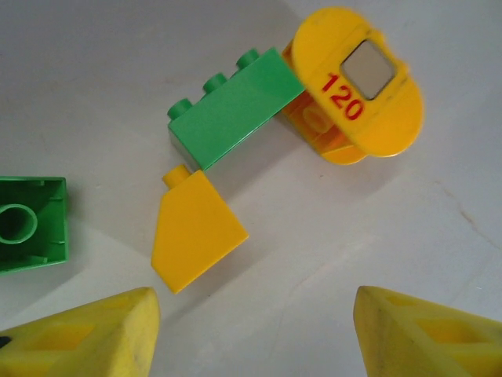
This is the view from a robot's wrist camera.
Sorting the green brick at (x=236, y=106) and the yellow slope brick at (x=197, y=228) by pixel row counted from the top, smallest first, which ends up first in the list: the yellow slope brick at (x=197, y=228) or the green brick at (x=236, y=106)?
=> the green brick
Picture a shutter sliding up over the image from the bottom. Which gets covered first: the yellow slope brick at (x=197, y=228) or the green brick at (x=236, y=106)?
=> the yellow slope brick
